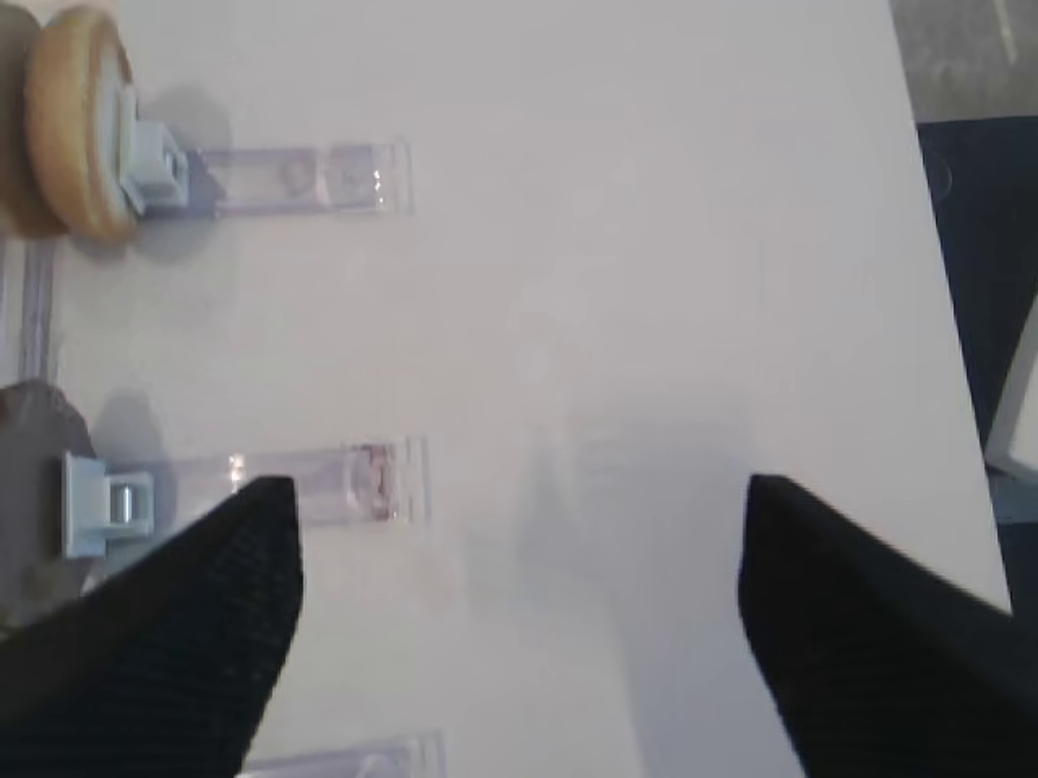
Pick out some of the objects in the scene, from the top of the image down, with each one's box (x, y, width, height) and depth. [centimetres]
wooden disc: [26, 6, 110, 236]; 29.6 cm
white plastic clip: [118, 86, 70, 130]; 35.1 cm
gray round object: [0, 381, 94, 250]; 29.4 cm
white plastic clip: [62, 452, 92, 107]; 31.3 cm

